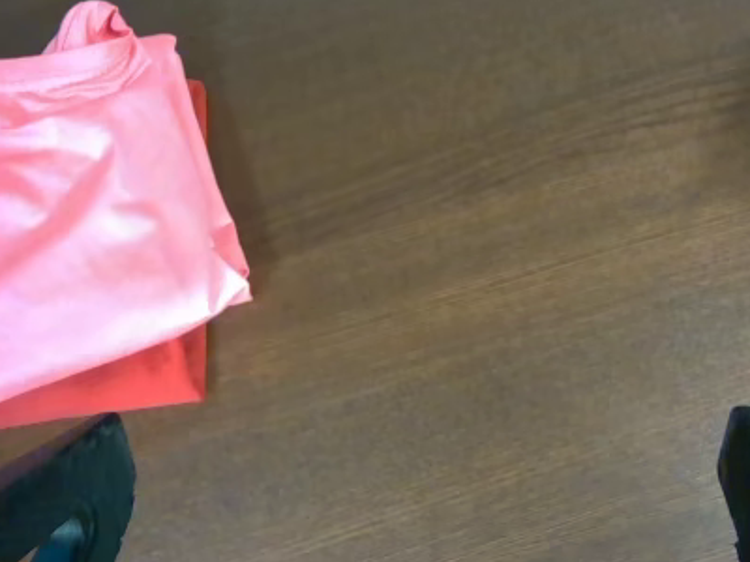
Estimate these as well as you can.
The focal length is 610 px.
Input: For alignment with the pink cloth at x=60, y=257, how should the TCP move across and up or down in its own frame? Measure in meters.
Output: 0.19 m to the left and 0.08 m down
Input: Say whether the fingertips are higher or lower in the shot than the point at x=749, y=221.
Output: Lower
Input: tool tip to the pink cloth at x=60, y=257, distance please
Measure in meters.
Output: About 0.29 m
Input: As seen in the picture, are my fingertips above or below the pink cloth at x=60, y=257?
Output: Below
